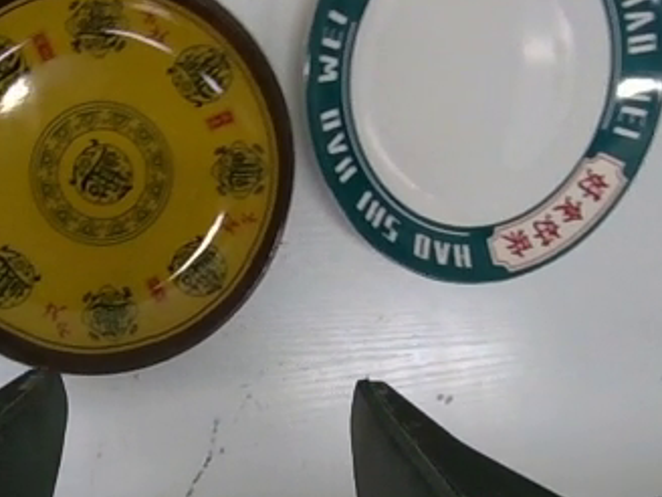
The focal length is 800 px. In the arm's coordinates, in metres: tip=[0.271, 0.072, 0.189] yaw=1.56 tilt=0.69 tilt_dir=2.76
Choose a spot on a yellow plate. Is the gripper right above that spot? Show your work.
Yellow plate: pixel (87, 144)
Spot straight below the gripper: (94, 243)
Offset right in the picture: about -0.001 m
Offset up in the picture: about 0.037 m
Picture right, in the arm's axes = (cos(yaw), sin(yaw)) = (cos(1.56), sin(1.56)) = (0.011, 1.000)
Picture up, in the arm's axes = (-sin(yaw), cos(yaw)) = (-1.000, 0.011)
Move = offset right * picture right + offset up * picture up = -0.001 * (0.011, 1.000) + 0.037 * (-1.000, 0.011) = (-0.037, -0.001) m
New position = tip + move = (0.271, 0.072) + (-0.037, -0.001) = (0.234, 0.071) m
Distance to move = sqrt((-0.037)^2 + (-0.001)^2) = 0.037 m
Lined up (within 0.02 m)? 0.037 >= 0.02, so no
